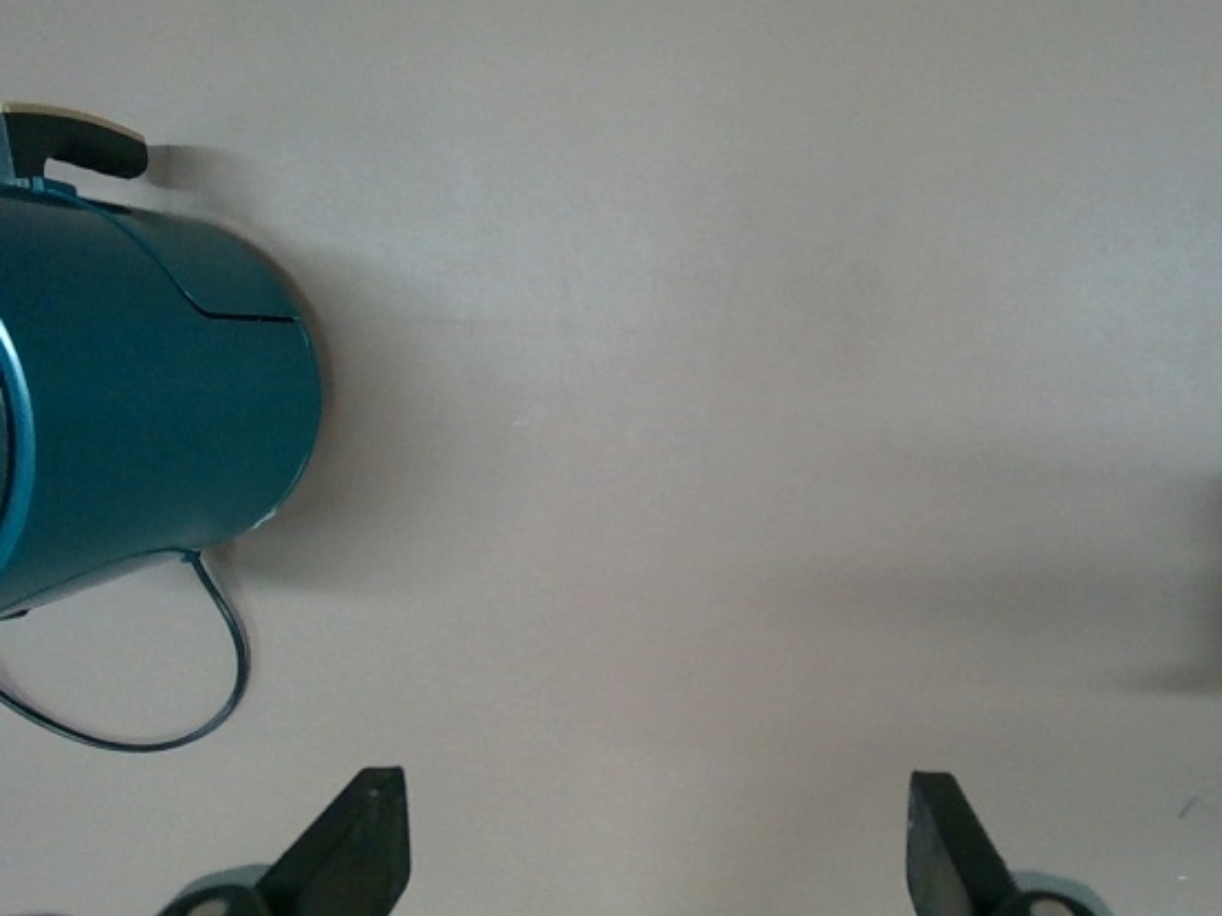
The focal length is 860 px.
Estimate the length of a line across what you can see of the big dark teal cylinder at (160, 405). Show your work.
True size ≈ 20.9 cm
Edges: (160, 214), (160, 558)
Size in the image = 558 - 214 = 344 px
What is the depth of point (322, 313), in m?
0.589
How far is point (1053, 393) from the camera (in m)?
0.583
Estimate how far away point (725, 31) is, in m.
0.553
